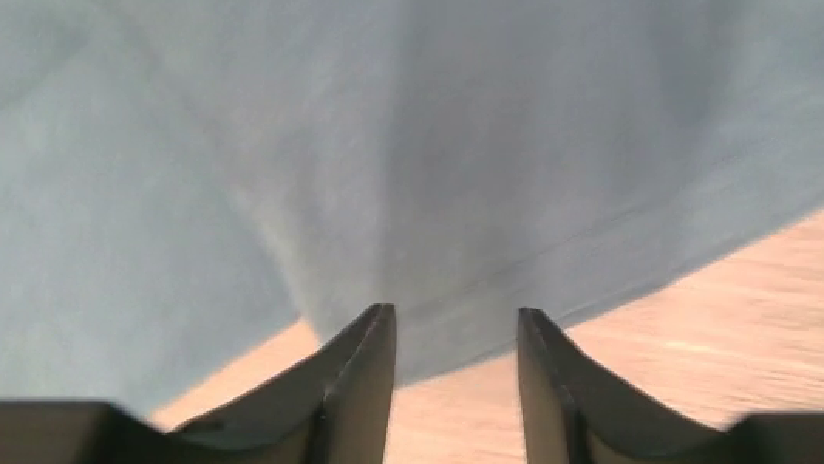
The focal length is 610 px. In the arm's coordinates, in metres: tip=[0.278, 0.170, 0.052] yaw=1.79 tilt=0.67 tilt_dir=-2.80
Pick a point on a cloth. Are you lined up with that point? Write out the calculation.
Cloth: pixel (268, 99)
Where the gripper would land if lowered vertically: (468, 278)
Offset right in the picture ~ -0.060 m
Offset up in the picture ~ 0.053 m
Picture right, in the arm's axes = (cos(yaw), sin(yaw)) = (cos(1.79), sin(1.79)) = (-0.217, 0.976)
Picture up, in the arm's axes = (-sin(yaw), cos(yaw)) = (-0.976, -0.217)
Move = offset right * picture right + offset up * picture up = -0.060 * (-0.217, 0.976) + 0.053 * (-0.976, -0.217) = (-0.039, -0.070) m
Goal = tip + move = (0.278, 0.170) + (-0.039, -0.070) = (0.239, 0.100) m
Distance to move = sqrt((-0.039)**2 + (-0.070)**2) = 0.080 m
Lined up (within 0.02 m)? 0.080 >= 0.02, so no
